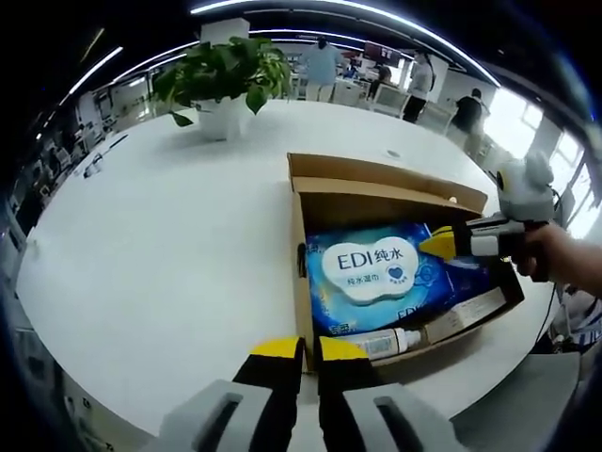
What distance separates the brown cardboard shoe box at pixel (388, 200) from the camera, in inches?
That's 7.9 in.

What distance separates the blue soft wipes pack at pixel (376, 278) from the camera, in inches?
That's 7.7 in.

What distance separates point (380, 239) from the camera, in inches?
That's 8.7 in.

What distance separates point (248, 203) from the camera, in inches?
That's 11.8 in.

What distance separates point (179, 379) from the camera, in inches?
That's 5.4 in.

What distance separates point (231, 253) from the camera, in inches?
That's 9.5 in.

